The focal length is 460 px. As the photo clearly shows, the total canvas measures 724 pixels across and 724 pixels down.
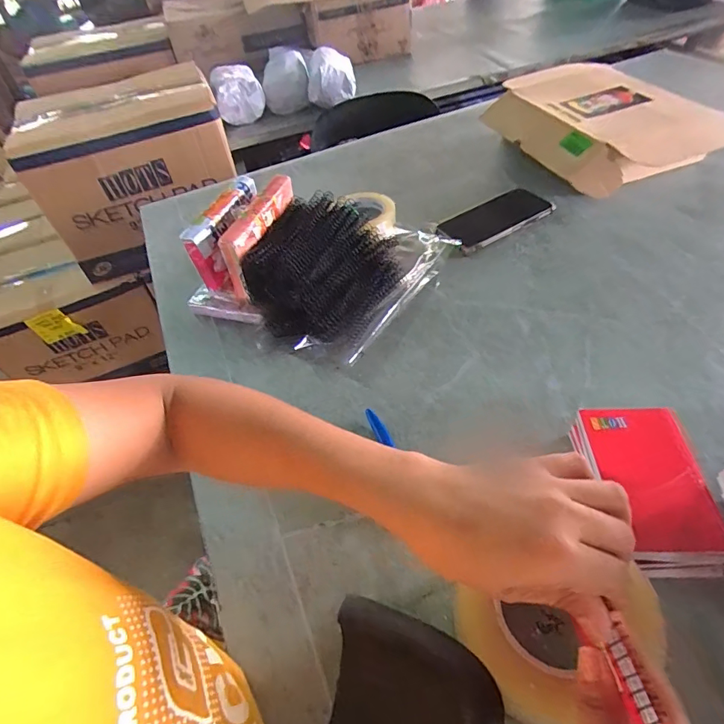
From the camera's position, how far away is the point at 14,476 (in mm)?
235

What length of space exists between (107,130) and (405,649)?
4.457ft

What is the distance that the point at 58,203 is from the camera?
1.244 m

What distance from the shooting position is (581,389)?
48.6 centimetres

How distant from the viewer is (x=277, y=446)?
0.288m

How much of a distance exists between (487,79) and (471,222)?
1.220 m

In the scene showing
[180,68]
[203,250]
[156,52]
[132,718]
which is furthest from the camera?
[156,52]

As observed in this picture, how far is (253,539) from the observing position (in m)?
0.420

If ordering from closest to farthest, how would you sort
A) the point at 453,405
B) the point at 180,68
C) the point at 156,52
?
the point at 453,405, the point at 180,68, the point at 156,52

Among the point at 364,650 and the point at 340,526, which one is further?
the point at 340,526

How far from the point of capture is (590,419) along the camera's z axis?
0.425 metres

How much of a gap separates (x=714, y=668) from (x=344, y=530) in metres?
0.286

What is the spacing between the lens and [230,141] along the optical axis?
136.4cm

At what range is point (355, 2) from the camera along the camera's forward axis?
1747 mm

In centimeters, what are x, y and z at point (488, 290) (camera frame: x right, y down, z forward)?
(17.1, -9.6, 61.8)

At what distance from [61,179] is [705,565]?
58.69 inches

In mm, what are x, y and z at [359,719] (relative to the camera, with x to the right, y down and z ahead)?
(-1, 231, 296)

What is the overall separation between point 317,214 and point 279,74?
1.079 metres

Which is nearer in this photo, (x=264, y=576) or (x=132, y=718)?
(x=132, y=718)

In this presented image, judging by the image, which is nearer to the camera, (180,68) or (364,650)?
(364,650)

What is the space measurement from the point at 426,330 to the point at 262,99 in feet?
3.910

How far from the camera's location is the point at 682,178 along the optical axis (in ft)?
2.480

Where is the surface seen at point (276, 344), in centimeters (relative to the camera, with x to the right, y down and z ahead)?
(-10.8, -2.2, 57.7)
